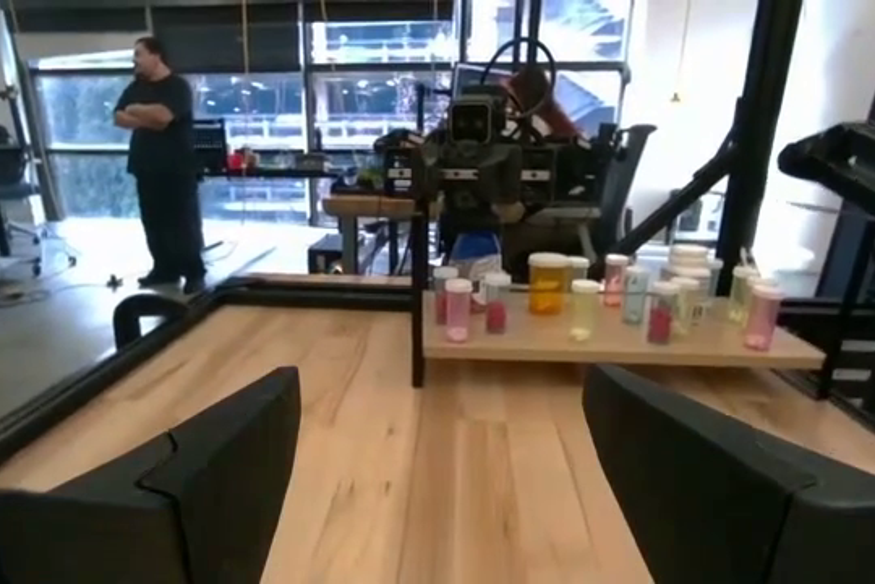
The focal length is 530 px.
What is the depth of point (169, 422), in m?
0.479
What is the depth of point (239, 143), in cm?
437.7
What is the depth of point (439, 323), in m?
0.589
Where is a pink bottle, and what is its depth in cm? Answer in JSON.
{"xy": [762, 322], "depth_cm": 51.3}
